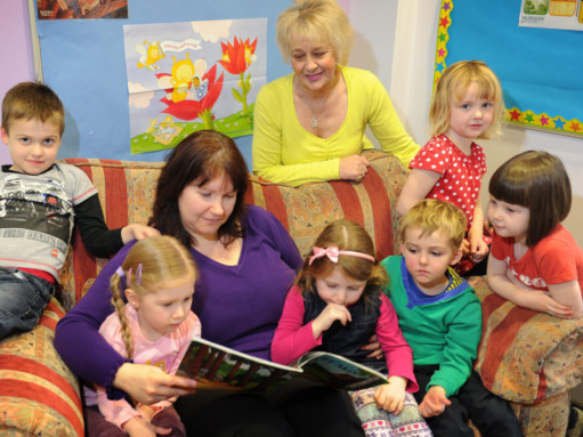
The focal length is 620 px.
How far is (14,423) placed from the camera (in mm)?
1294

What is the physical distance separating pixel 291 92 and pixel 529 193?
974 mm

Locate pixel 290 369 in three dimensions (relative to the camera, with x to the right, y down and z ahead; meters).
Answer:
(0.00, 0.34, 1.42)

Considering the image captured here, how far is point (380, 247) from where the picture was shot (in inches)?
86.5

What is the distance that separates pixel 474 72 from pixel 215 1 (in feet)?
3.50

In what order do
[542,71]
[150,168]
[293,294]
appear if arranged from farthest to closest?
[542,71]
[150,168]
[293,294]

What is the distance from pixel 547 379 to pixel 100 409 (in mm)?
1174

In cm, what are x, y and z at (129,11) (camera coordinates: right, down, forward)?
(-59, -75, 224)

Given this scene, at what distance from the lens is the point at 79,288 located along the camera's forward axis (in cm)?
188

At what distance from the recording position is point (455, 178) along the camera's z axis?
209 centimetres

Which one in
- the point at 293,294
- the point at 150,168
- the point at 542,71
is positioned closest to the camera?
the point at 293,294

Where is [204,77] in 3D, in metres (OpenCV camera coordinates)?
(-0.35, -0.57, 2.52)

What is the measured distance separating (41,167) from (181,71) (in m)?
0.82

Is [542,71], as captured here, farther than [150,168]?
Yes

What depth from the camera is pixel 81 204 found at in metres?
1.89

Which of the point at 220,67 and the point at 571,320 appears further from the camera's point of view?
the point at 220,67

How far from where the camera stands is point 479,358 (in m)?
1.86

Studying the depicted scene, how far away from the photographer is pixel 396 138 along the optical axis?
2.46m

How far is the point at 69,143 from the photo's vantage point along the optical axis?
87.8 inches

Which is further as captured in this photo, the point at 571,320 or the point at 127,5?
the point at 127,5

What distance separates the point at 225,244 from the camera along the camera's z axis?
5.69 feet

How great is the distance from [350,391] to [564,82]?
1514 millimetres

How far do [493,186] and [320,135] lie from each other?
765 millimetres
